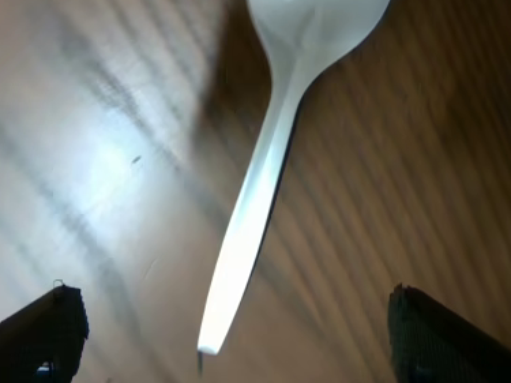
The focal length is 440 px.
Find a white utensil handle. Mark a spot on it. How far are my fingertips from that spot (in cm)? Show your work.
Where the fingertips would meet: at (226, 311), depth ~ 9.5 cm
White utensil handle: at (247, 226), depth ~ 14.2 cm
Ahead = object depth - fingertip depth = 14.2 - 9.5 = 4.7 cm
Right of the fingertips ~ 0.6 cm
Down from the fingertips ~ -1.1 cm
Straight-line distance = sqrt(ahead**2 + right**2 + down**2) = sqrt(4.7**2 + 0.6**2 + (-1.1)**2) = 4.9 cm
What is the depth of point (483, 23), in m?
0.117
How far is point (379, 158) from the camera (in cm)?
13.4
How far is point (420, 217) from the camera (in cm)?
14.0
